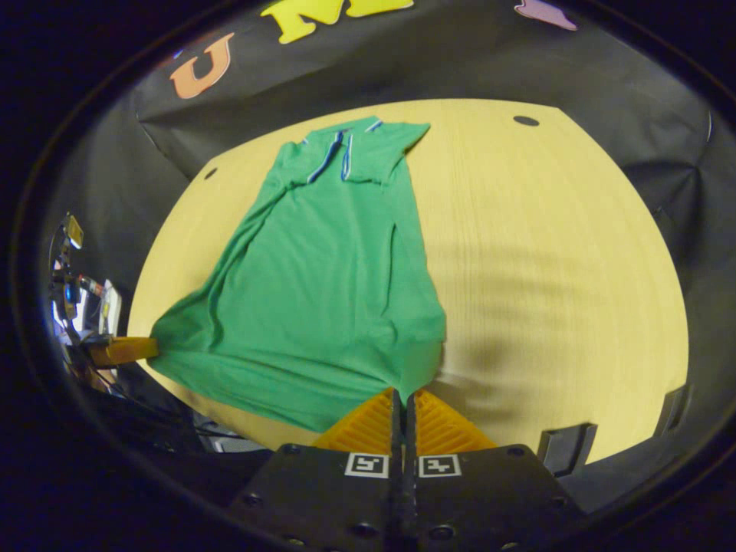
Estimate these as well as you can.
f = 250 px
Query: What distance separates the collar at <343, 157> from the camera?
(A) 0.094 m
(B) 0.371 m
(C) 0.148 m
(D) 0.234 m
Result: (B) 0.371 m
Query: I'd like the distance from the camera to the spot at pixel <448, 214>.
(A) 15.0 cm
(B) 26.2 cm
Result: (B) 26.2 cm
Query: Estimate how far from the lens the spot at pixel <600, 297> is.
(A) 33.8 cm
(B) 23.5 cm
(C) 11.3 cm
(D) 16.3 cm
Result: (D) 16.3 cm
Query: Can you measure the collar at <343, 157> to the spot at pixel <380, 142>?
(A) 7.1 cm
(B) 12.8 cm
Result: (A) 7.1 cm
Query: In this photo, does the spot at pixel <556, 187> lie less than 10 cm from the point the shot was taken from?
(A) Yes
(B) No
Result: (B) No
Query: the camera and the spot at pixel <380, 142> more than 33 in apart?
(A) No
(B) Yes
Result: (A) No
